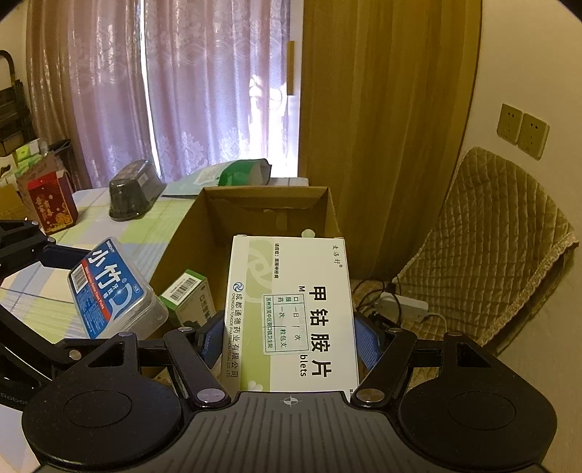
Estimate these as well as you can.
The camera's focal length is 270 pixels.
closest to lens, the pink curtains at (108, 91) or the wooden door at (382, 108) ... The wooden door.
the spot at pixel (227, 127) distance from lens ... 140.4 cm.
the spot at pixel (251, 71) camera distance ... 120.0 cm.
